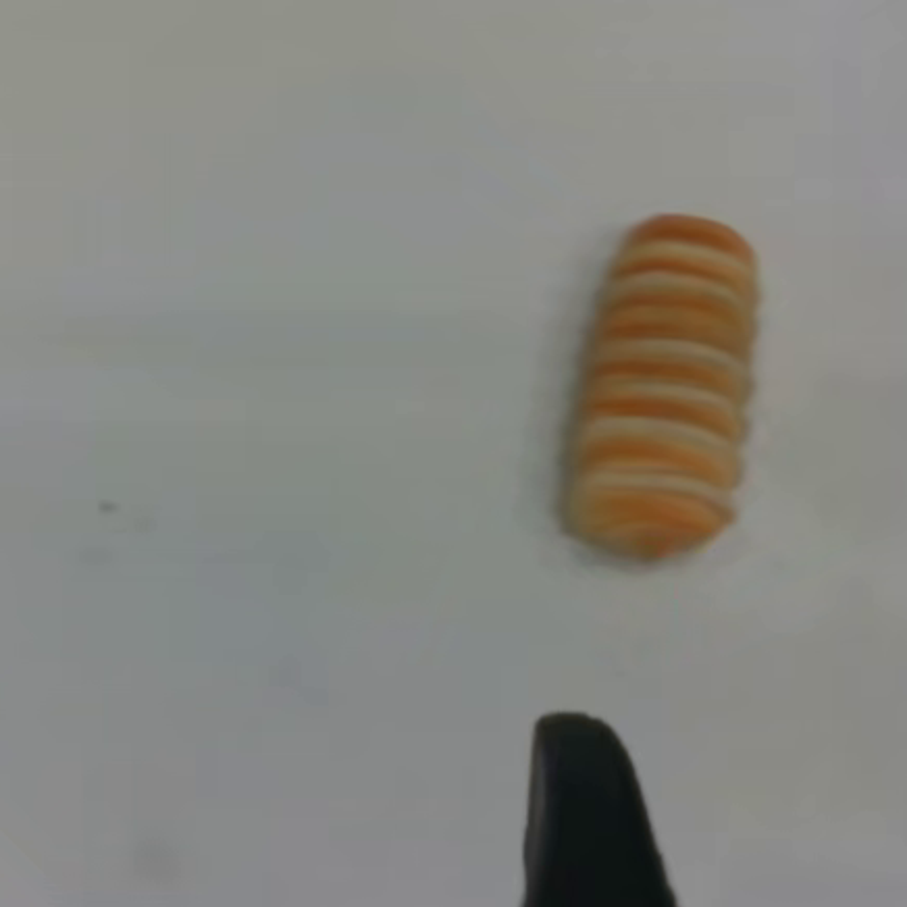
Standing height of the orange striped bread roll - 4.1 centimetres.
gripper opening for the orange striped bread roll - 5.7 centimetres.
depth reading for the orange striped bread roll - 46.0 centimetres.
